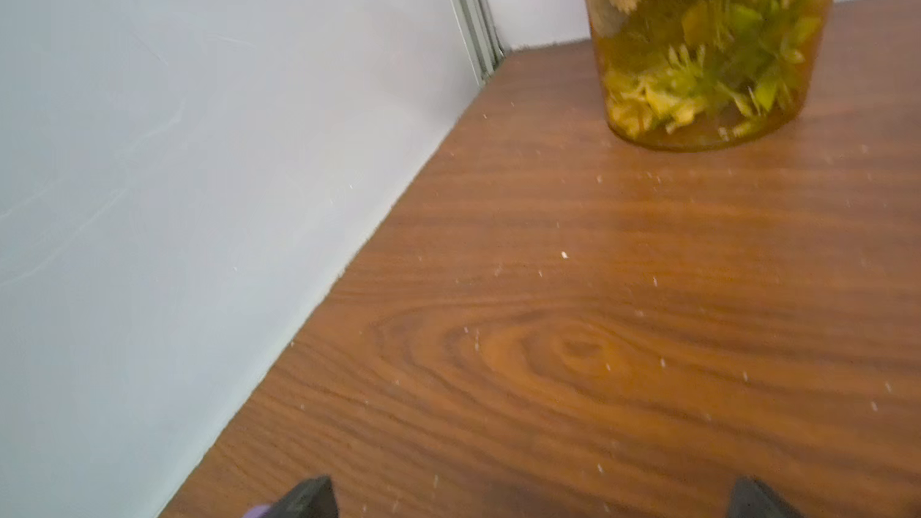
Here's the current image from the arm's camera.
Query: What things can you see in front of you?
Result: I can see an amber glass container with leaves and flowers in it, a brown wood-grain surface, a pale upright panel and the dark tips of a gripper.
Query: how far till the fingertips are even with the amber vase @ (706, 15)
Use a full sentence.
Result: To be level with the amber vase @ (706, 15), the gripper must still advance 208 mm.
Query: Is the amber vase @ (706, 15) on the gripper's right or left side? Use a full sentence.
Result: To grasp the amber vase @ (706, 15), the jaws have to slide right.
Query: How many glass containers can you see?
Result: I can see one glass container.
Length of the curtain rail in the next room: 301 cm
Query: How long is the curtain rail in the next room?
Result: 301 cm
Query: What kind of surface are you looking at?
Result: A brown wood-grain surface
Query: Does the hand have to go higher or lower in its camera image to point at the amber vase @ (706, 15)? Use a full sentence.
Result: Seen from the hand camera, aiming at the amber vase @ (706, 15) calls for a shift up.
